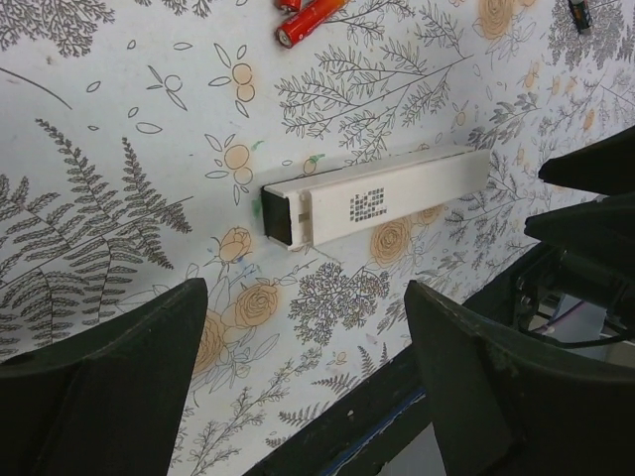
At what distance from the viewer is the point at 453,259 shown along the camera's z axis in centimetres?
32.2

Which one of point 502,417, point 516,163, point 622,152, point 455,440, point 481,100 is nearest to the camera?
point 502,417

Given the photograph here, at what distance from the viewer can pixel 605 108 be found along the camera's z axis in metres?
0.410

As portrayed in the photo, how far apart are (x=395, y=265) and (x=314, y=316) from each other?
0.074 m

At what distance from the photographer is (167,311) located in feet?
0.356

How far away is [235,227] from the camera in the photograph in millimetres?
194

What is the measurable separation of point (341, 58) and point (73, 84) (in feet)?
0.409

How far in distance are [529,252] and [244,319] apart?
13.00 inches

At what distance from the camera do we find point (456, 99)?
263mm

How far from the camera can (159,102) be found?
15.6cm

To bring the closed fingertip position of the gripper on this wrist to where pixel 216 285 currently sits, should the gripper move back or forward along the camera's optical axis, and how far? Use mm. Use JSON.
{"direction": "forward", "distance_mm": 48}

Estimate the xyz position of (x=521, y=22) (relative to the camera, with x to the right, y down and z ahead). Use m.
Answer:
(0.154, -0.159, 0.279)

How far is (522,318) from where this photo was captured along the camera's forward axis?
1.422ft

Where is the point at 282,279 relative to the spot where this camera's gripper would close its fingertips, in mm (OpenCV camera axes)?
(-14, 3, 72)

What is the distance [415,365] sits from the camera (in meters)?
0.342

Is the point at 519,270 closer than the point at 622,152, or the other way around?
the point at 622,152

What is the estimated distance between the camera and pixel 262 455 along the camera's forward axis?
0.844ft

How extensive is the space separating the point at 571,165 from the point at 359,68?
146 millimetres

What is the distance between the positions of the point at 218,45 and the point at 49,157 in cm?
8.0

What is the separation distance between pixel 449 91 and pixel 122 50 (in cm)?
20.0

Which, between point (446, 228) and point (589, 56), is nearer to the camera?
point (446, 228)

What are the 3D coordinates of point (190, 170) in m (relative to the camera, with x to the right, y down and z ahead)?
(-0.053, -0.032, 0.172)

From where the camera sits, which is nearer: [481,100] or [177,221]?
[177,221]

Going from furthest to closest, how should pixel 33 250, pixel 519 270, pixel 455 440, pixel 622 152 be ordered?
pixel 519 270 → pixel 622 152 → pixel 33 250 → pixel 455 440

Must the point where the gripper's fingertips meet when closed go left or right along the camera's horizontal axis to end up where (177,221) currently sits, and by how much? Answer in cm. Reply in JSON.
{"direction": "left", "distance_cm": 5.8}

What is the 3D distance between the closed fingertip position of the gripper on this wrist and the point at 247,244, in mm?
62

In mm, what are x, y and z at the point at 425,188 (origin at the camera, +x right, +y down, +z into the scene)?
(68, -31, 229)
